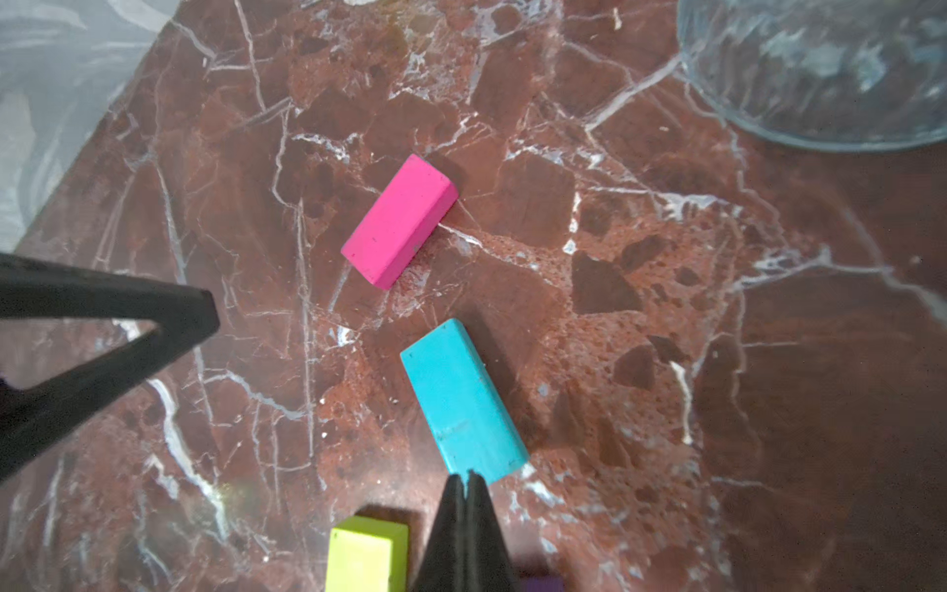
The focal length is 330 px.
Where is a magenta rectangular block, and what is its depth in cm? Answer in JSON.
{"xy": [419, 196], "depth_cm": 16.2}
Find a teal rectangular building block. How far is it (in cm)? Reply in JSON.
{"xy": [478, 440], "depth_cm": 12.8}
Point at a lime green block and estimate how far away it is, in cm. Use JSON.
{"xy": [366, 541], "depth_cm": 13.4}
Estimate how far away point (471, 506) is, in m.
0.08
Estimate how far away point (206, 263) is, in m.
0.23
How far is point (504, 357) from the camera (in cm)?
14.7
